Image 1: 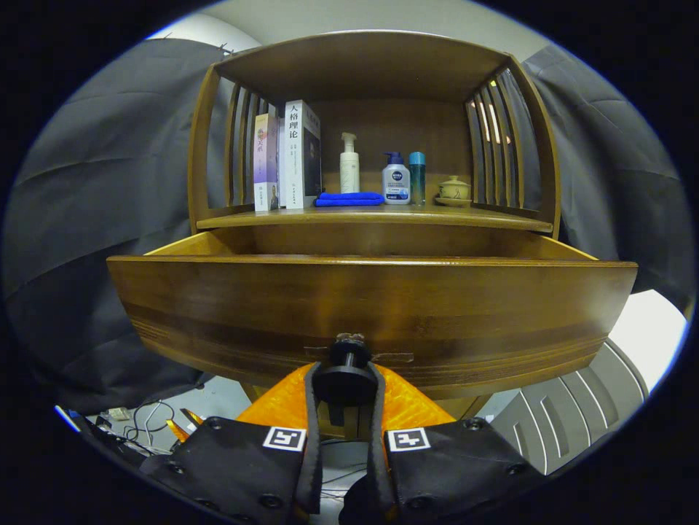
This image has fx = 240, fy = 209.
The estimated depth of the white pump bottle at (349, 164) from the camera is 48.4 cm.
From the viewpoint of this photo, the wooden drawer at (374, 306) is 14.1 cm away.
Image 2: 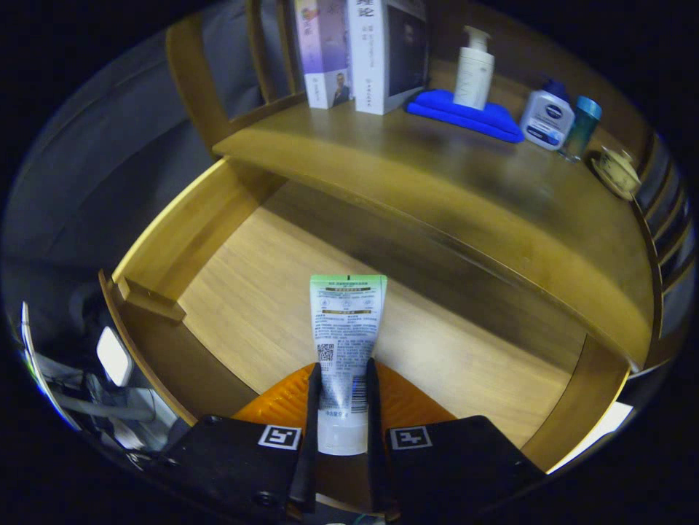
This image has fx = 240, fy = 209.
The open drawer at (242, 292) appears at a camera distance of 24.2 cm.
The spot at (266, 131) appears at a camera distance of 21.2 cm.
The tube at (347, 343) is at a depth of 13.0 cm.
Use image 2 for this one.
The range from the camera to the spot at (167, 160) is 52.5 cm.
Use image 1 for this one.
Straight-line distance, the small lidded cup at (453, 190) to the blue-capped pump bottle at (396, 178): 13.5 cm.
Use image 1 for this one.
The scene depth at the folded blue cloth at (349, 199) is 45.3 cm.
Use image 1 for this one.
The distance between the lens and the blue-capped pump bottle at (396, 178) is 47.7 cm.
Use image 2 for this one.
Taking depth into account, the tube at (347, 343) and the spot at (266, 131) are 24.9 cm apart.
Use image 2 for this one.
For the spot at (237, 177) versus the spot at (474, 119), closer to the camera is the spot at (474, 119).
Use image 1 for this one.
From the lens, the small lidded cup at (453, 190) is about 47.9 cm away.
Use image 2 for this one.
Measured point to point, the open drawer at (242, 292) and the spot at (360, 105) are 27.3 cm apart.
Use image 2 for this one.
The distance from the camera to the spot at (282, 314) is 22.8 cm.
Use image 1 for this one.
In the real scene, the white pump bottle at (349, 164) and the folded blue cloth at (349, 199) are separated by 10.8 cm, point to point.
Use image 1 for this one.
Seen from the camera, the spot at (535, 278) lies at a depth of 12.4 cm.
